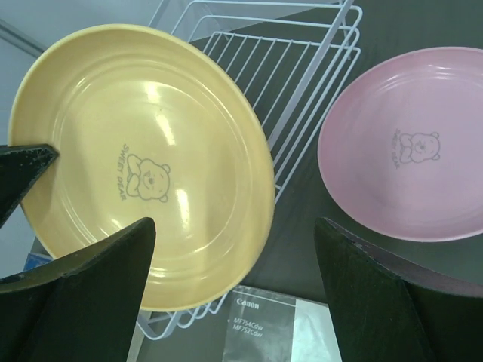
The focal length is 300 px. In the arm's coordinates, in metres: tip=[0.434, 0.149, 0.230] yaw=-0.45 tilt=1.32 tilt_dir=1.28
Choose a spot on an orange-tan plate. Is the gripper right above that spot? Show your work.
Orange-tan plate: at (156, 135)
Going straight down, the gripper lands at: (263, 235)
Error right in the picture ≈ -0.065 m
Error up in the picture ≈ 0.072 m
Picture right, in the arm's axes = (cos(yaw), sin(yaw)) = (cos(-0.45), sin(-0.45)) = (0.900, -0.435)
Picture up, in the arm's axes = (-sin(yaw), cos(yaw)) = (0.435, 0.900)
Move = error right * picture right + error up * picture up = -0.065 * (0.900, -0.435) + 0.072 * (0.435, 0.900) = (-0.027, 0.093) m
Target = tip + move = (0.434, 0.149) + (-0.027, 0.093) = (0.407, 0.242) m
Distance to move = sqrt((-0.027)^2 + 0.093^2) = 0.097 m
Lined up (within 0.02 m)? 0.097 >= 0.02, so no
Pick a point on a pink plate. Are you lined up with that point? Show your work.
Pink plate: at (401, 139)
Going straight down, the gripper lands at: (263, 235)
Error right in the picture ≈ 0.084 m
Error up in the picture ≈ 0.122 m
Picture right, in the arm's axes = (cos(yaw), sin(yaw)) = (cos(-0.45), sin(-0.45)) = (0.900, -0.435)
Picture up, in the arm's axes = (-sin(yaw), cos(yaw)) = (0.435, 0.900)
Move = error right * picture right + error up * picture up = 0.084 * (0.900, -0.435) + 0.122 * (0.435, 0.900) = (0.129, 0.073) m
Target = tip + move = (0.434, 0.149) + (0.129, 0.073) = (0.563, 0.222) m
Distance to move = sqrt(0.129^2 + 0.073^2) = 0.148 m
Lined up (within 0.02 m)? 0.148 >= 0.02, so no
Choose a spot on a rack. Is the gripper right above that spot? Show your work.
Rack: at (290, 75)
Going straight down, the gripper lands at: (263, 235)
Error right in the picture ≈ -0.029 m (as if seen from straight overhead; perspective puts the point's pixel right of the landing spot)
Error up in the picture ≈ 0.259 m
Picture right, in the arm's axes = (cos(yaw), sin(yaw)) = (cos(-0.45), sin(-0.45)) = (0.900, -0.435)
Picture up, in the arm's axes = (-sin(yaw), cos(yaw)) = (0.435, 0.900)
Move = error right * picture right + error up * picture up = -0.029 * (0.900, -0.435) + 0.259 * (0.435, 0.900) = (0.087, 0.246) m
Target = tip + move = (0.434, 0.149) + (0.087, 0.246) = (0.521, 0.395) m
Distance to move = sqrt(0.087^2 + 0.246^2) = 0.261 m
Lined up (within 0.02 m)? 0.261 >= 0.02, so no
